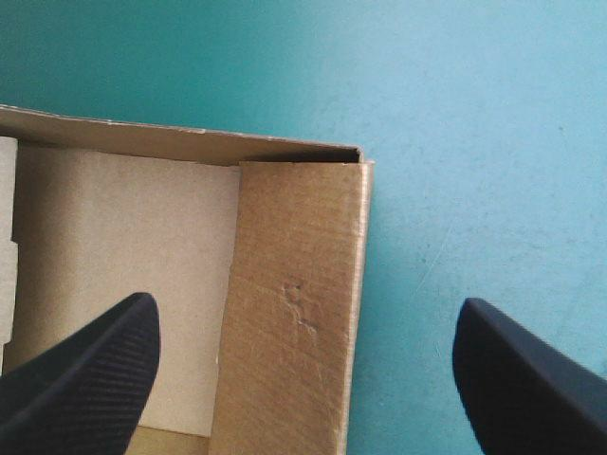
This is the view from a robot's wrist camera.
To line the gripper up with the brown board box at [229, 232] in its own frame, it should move 5.1 cm to the left and 5.5 cm down.
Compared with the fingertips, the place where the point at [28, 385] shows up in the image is lower.
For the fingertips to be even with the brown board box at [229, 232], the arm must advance 18.3 cm.
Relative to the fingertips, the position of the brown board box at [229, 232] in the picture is higher.
